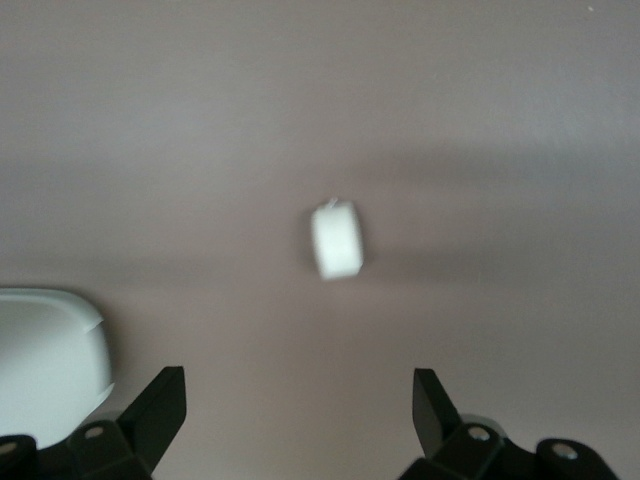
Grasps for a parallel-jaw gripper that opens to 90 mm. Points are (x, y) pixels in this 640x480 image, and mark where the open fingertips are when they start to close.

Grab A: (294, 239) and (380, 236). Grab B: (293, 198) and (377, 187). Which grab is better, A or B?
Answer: A

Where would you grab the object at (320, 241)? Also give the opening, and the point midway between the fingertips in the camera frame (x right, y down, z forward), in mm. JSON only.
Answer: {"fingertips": [[306, 240], [368, 235]], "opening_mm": 57, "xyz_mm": [13, -6, 360]}

